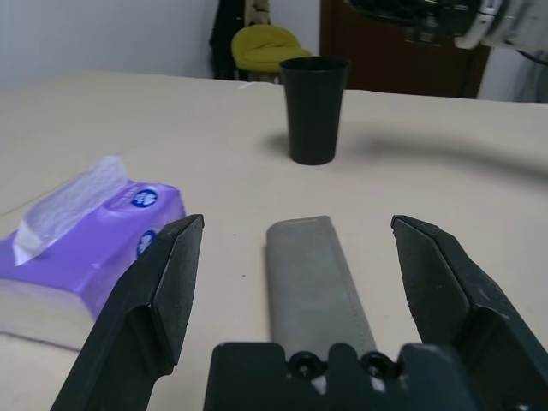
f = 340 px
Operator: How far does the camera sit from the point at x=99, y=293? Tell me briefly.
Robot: 19.8cm, roughly.
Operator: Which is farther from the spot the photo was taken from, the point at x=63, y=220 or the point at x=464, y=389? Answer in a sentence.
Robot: The point at x=63, y=220 lies farther out.
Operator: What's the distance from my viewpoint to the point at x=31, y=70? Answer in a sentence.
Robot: Its depth is about 124.8cm.
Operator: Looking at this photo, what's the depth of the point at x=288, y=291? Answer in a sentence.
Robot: The camera is 22.2cm from the point at x=288, y=291.
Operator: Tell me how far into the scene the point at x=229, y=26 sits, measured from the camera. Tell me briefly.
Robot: Around 218.3cm.
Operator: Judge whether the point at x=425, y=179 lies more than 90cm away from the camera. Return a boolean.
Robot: False
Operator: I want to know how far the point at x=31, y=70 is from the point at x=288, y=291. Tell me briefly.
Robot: Close to 148.9cm.
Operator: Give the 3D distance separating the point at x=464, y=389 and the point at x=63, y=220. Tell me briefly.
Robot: Around 24.7cm.
